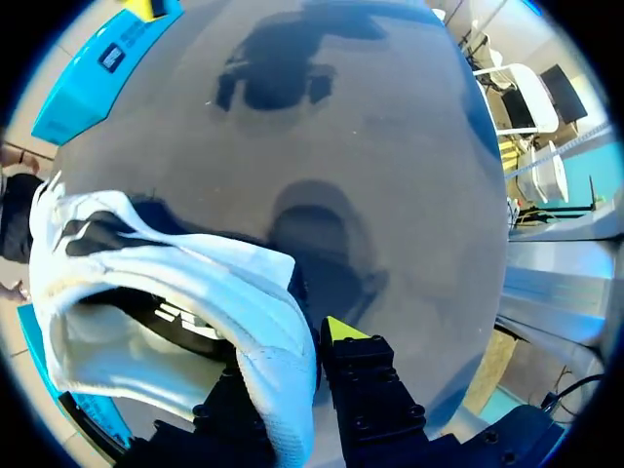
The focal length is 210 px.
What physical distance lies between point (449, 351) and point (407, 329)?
85 millimetres

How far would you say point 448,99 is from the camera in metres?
0.185

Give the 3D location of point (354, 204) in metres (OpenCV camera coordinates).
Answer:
(0.039, -0.031, 0.179)

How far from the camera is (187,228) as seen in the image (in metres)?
0.174

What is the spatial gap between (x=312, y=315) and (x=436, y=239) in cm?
14.3

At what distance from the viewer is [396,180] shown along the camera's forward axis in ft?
0.593

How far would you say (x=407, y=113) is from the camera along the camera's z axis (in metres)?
0.183

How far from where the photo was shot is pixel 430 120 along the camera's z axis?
183 mm

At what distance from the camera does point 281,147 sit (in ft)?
0.583

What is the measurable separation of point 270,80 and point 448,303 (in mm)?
318

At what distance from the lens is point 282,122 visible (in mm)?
178

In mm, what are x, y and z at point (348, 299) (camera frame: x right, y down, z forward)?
(35, 55, 178)

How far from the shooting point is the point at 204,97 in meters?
0.176

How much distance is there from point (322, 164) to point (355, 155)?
0.033 meters

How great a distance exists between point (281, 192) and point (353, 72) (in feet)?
0.573

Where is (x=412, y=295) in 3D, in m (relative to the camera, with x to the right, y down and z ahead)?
(0.101, 0.056, 0.179)

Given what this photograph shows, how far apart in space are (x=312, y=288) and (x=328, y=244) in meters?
0.041

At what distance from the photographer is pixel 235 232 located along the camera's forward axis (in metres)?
0.176
